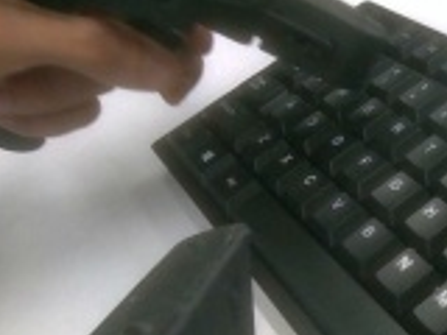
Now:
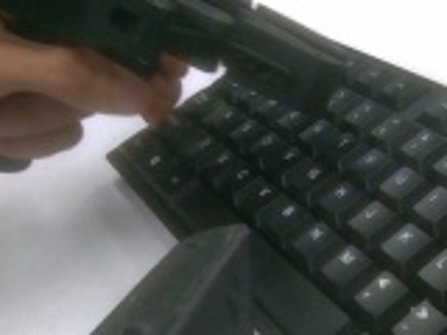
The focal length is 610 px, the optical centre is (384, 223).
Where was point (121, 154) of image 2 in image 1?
[167, 143]
